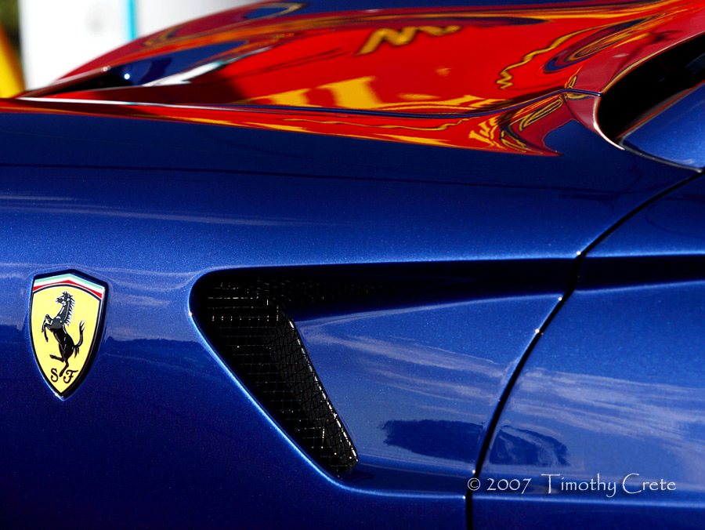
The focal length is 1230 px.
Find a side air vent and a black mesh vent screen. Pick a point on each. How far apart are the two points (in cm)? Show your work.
Side air vent: at (316, 294), depth ≈ 119.3 cm
Black mesh vent screen: at (276, 368), depth ≈ 120.2 cm
Difference in the image plane ≈ 8.2 cm
Depth difference = 120.2 - 119.3 = 0.9 cm
Total distance = √(difference in the image plane² + depth difference²) = √(8.2² + 0.9²) = 8.2 cm
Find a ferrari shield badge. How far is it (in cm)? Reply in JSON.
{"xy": [65, 328], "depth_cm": 124.4}
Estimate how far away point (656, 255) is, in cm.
110.0
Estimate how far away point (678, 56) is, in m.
1.434
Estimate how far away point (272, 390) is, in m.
1.199
